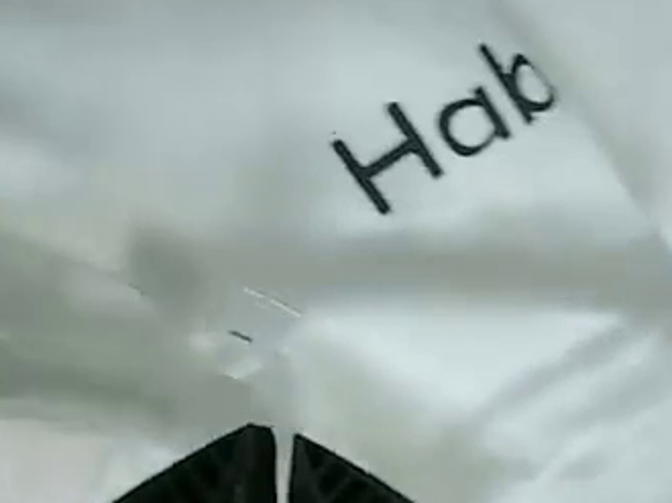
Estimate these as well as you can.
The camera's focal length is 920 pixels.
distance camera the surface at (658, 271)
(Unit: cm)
23.3
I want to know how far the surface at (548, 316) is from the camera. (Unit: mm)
231
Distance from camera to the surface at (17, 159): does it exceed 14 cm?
yes
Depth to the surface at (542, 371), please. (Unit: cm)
23.3
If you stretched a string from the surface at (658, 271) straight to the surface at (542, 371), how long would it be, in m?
0.038
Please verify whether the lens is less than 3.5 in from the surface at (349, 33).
no
